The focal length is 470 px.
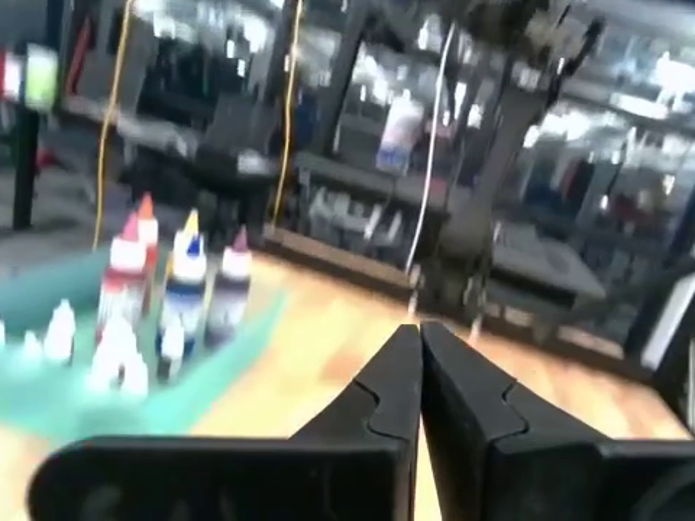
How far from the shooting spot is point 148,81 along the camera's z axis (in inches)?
128.00

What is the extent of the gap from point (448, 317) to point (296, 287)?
0.812 ft

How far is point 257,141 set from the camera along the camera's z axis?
324.3cm

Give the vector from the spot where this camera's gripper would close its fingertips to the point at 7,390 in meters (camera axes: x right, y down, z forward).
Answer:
(-0.240, 0.065, 0.210)

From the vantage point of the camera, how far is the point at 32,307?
0.418 meters

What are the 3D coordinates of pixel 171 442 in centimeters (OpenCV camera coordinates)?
(-1.3, 1.4, 3.6)

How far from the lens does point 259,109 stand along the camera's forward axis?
3215 millimetres

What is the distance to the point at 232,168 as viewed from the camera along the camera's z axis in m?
2.049

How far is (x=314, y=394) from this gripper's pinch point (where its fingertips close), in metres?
0.371

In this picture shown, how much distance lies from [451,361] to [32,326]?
1.476 ft

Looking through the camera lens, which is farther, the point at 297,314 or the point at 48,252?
the point at 48,252

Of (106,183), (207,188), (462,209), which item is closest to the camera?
(462,209)

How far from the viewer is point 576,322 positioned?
2.382 feet

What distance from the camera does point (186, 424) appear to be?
360 mm

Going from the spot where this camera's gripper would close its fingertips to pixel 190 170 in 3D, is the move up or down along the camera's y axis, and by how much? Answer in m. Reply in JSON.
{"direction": "up", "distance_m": 0.414}

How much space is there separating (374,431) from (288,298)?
0.622 meters

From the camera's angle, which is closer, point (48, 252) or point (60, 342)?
point (60, 342)

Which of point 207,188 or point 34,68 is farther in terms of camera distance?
point 207,188

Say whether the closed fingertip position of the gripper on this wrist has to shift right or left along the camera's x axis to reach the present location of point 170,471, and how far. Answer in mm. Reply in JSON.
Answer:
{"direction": "left", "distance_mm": 30}

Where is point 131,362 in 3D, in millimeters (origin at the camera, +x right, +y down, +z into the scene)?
(-172, 82, 383)

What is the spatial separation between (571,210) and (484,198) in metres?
2.675

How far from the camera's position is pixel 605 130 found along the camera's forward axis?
9.587 feet

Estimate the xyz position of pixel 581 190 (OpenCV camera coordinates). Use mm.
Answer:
(1555, -467, 3013)

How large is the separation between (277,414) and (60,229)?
313.6cm

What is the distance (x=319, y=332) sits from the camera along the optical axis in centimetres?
60.1

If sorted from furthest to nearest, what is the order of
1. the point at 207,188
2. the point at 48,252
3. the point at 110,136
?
1. the point at 207,188
2. the point at 48,252
3. the point at 110,136

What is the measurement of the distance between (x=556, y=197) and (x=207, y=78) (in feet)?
8.169
